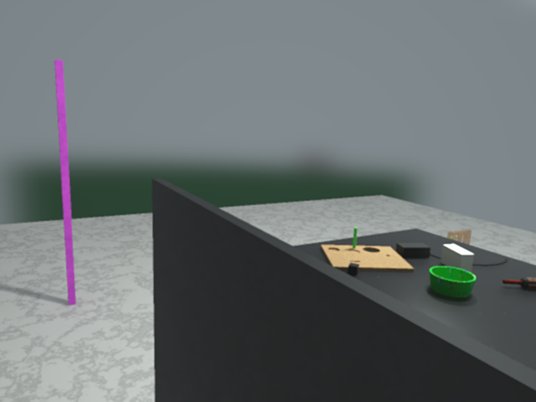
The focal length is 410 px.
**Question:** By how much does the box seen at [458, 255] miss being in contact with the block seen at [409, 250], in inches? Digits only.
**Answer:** 1.6

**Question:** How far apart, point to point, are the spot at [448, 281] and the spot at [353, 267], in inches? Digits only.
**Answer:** 7.9

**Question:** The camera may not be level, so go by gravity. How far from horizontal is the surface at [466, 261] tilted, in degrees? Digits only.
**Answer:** 90

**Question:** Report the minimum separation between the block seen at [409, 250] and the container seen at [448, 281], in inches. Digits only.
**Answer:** 6.2

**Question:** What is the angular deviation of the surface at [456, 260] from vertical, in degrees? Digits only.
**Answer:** 1

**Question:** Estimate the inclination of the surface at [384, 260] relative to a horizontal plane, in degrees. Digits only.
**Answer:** 1

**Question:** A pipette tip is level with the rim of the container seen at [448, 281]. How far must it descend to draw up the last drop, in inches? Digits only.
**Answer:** 1.3

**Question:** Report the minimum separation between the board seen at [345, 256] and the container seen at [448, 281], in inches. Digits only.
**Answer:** 2.6

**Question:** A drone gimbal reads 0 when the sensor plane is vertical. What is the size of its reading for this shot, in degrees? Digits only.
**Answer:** 11

